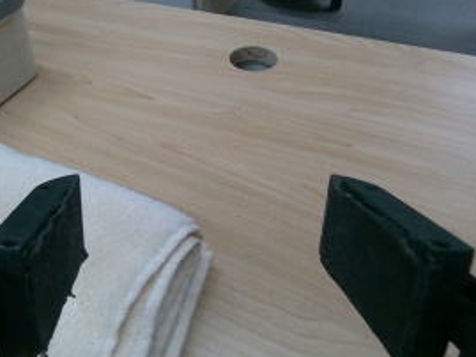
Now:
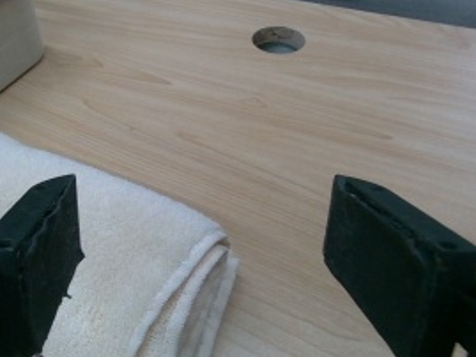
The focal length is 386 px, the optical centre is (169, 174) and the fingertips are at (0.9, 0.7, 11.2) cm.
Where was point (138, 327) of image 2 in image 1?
[121, 305]
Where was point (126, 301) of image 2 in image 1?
[111, 284]
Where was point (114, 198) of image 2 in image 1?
[100, 197]
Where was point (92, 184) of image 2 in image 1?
[82, 186]
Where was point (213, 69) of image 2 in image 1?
[193, 86]
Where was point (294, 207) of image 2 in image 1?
[264, 207]
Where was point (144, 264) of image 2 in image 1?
[126, 253]
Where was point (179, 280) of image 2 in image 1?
[157, 265]
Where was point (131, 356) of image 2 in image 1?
[116, 330]
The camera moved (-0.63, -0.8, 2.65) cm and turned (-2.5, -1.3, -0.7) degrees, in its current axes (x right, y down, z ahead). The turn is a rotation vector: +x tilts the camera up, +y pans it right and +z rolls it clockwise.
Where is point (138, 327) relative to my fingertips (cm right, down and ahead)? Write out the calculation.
Match in image 1: (121, 305)
Lens distortion: small
Without the rotation = (121, 305) rotated by (2.5, 1.3, 0.7) degrees = (129, 286)
Disparity in y = 286 - 327 = -41 px
Pixels from centre = 286 - 174 = 112 px
Depth = (focal length * move down - pixels from centre * move ahead) / disparity = (386 * (-0.8) - 112 * 2.65) / (-41) = (-308.8 - 296.8) / (-41) = -605.6 / (-41) = 14.8 cm
Right of the camera = (x - centre x) * depth / focal length = (138 - 169) * 14.8 / 386 = -1.2 cm
Down from the camera = (y - centre y) * depth / focal length = (327 - 174) * 14.8 / 386 = 5.9 cm
From the fingertips = (right, down, depth) - fingertips = (-1.2, 5.9, 14.8) - (0.9, 0.7, 11.2) = (-2.1, 5.2, 3.6) cm
Between the fingers? no
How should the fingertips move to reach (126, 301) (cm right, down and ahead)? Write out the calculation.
Match in image 1: (111, 284)
Lens distortion: small
Without the rotation = (111, 284) rotated by (2.5, 1.3, 0.7) degrees = (119, 265)
Disparity in y = 265 - 301 = -36 px
Pixels from centre = 265 - 174 = 91 px
Depth = (focal length * move down - pixels from centre * move ahead) / disparity = (386 * (-0.8) - 91 * 2.65) / (-36) = (-308.8 - 241.15) / (-36) = -549.95 / (-36) = 15.3 cm
Right of the camera = (x - centre x) * depth / focal length = (126 - 169) * 15.3 / 386 = -1.7 cm
Down from the camera = (y - centre y) * depth / focal length = (301 - 174) * 15.3 / 386 = 5.0 cm
From the fingertips = (right, down, depth) - fingertips = (-1.7, 5.0, 15.3) - (0.9, 0.7, 11.2) = (-2.6, 4.3, 4.1) cm
Between the fingers? no
